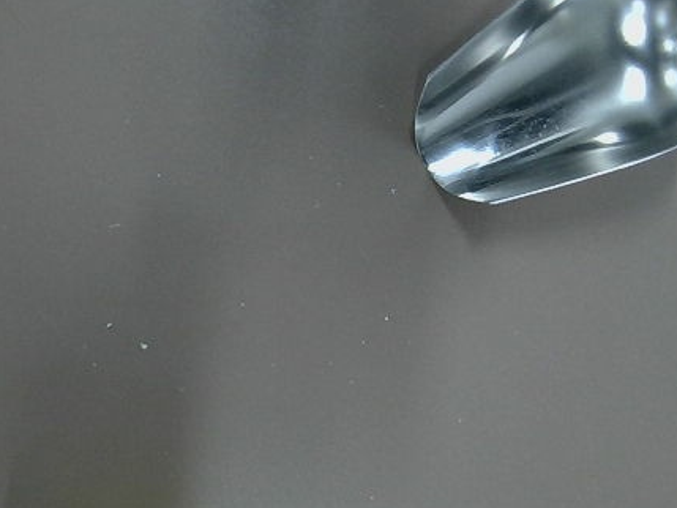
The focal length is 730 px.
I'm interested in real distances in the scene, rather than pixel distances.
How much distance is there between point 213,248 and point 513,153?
0.487 feet

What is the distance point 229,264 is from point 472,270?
0.388 ft

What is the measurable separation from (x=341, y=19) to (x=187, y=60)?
0.079 meters

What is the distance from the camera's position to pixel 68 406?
337 millimetres

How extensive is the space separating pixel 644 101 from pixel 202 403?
0.250 meters

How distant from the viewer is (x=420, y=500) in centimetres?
34.9

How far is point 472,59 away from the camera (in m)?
0.345

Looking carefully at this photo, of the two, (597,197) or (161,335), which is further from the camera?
(597,197)

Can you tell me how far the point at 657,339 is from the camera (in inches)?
14.43

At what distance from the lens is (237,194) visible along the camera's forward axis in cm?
35.2

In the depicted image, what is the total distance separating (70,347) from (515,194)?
8.73 inches

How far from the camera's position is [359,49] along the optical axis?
0.364m

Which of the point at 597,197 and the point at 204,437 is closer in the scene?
the point at 204,437

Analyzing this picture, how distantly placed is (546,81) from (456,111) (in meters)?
0.043

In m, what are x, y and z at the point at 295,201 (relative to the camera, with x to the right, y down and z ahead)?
(-0.021, -0.026, 0.355)

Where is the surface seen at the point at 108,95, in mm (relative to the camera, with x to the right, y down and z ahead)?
(-111, -77, 350)

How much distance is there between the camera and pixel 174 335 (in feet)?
1.129

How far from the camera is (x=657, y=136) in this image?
1.131 ft

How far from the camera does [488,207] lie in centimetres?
36.4

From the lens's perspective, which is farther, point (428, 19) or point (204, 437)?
point (428, 19)

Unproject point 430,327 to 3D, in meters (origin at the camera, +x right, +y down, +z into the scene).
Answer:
(0.044, 0.036, 0.356)
